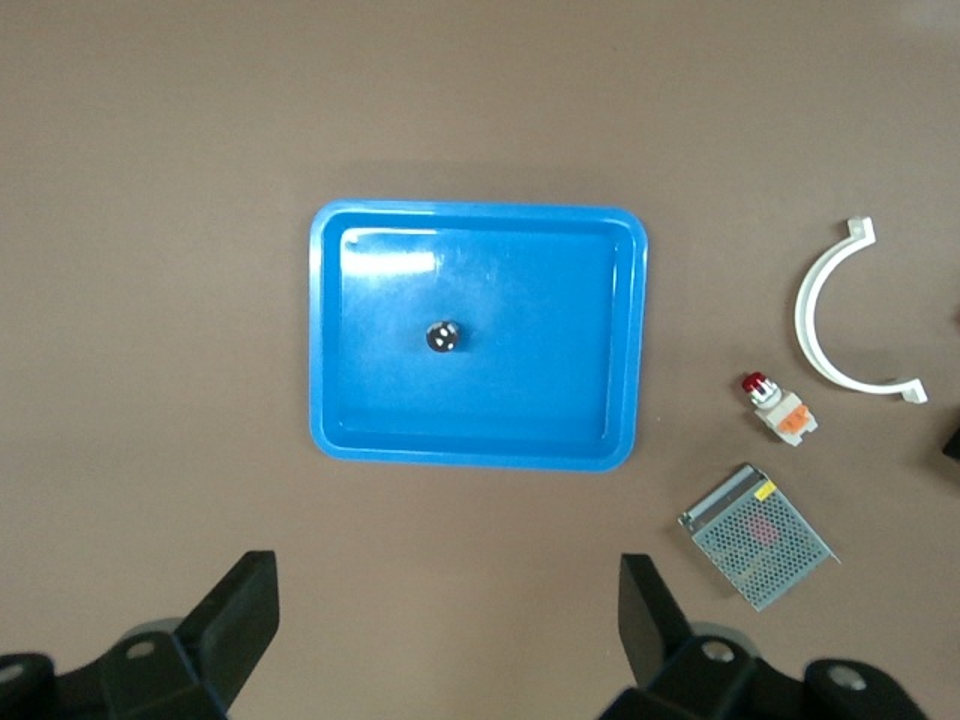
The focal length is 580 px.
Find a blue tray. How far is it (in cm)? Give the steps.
Location: (345, 434)
Opposite edges: (309, 326), (642, 342)
Span in pixels = √((642 − 309)² + (342 − 326)²) = 333 px
True span ≈ 33.5 cm
Depth = focal length × true span ÷ span in pixels = 580 × 33.5 ÷ 333 = 58.3 cm
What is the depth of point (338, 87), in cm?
58.4
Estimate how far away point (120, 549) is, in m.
0.654
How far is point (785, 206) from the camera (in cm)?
58.7
